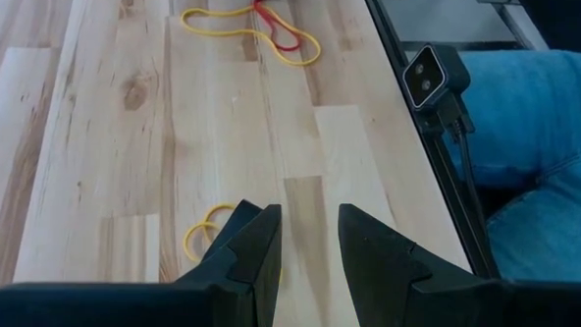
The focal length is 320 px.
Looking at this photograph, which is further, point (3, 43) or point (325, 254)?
point (3, 43)

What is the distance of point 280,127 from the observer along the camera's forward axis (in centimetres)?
27.6

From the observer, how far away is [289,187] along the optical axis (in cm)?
25.2

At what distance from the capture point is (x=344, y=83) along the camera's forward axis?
0.310 meters

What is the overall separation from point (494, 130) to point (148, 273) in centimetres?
49.2

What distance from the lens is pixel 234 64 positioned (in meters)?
0.302

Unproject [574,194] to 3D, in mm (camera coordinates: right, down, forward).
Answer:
(374, 41, 421)

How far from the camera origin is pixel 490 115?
0.472m

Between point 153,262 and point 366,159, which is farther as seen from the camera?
point 366,159

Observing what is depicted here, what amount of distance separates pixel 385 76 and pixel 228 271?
11.95 inches

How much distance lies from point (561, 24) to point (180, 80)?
2008 mm

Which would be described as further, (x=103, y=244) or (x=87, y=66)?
(x=87, y=66)

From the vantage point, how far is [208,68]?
29.5 centimetres

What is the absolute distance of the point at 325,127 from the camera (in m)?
0.283

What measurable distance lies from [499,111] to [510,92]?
31 millimetres

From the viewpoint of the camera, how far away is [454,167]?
0.281 metres

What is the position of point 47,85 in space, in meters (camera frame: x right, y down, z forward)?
(-0.204, -0.065, 0.261)

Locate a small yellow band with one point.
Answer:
(202, 234)
